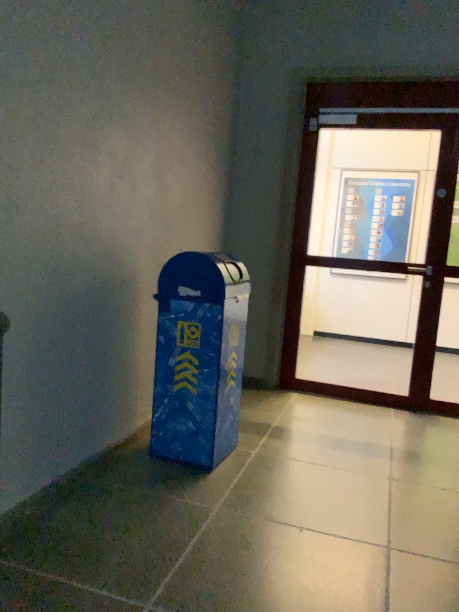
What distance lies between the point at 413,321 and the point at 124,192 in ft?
7.94

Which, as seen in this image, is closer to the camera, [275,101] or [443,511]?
[443,511]

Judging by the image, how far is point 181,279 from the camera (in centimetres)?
263

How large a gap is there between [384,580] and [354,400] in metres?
2.21

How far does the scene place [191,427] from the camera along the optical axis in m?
2.68

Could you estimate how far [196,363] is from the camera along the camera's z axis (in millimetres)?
2640

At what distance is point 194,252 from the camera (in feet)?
11.4

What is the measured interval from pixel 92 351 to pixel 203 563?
1.10 metres

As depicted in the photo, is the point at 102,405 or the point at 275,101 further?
the point at 275,101

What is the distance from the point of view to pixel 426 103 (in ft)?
12.3

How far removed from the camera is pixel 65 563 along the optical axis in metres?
1.83

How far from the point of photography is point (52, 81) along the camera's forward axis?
79.4 inches

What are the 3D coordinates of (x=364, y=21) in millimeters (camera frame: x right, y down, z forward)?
(977, -2054, 3811)

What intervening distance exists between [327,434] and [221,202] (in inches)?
73.6

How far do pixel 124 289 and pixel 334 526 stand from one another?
1.50 meters

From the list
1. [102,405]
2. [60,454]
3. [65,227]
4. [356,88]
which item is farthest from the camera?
[356,88]

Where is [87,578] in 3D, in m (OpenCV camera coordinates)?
(-0.47, 0.91, 1.77)

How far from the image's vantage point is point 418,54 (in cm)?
371

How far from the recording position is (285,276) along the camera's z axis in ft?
13.6

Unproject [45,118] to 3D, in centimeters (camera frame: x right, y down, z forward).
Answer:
(-70, -71, 200)

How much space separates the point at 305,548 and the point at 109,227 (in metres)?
1.64

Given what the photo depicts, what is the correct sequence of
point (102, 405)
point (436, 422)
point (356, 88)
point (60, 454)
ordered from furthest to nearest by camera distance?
point (356, 88) > point (436, 422) > point (102, 405) > point (60, 454)
